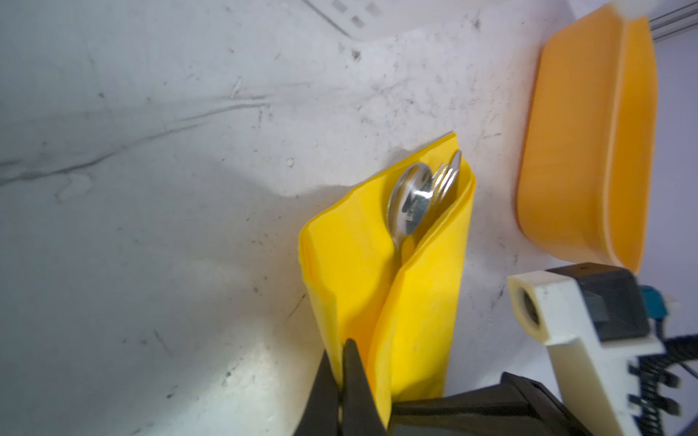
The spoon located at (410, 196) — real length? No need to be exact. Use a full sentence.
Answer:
The real-world length of the spoon located at (410, 196) comes to approximately 2in.
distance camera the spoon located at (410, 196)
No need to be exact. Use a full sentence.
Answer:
The spoon located at (410, 196) is at a depth of 6in.
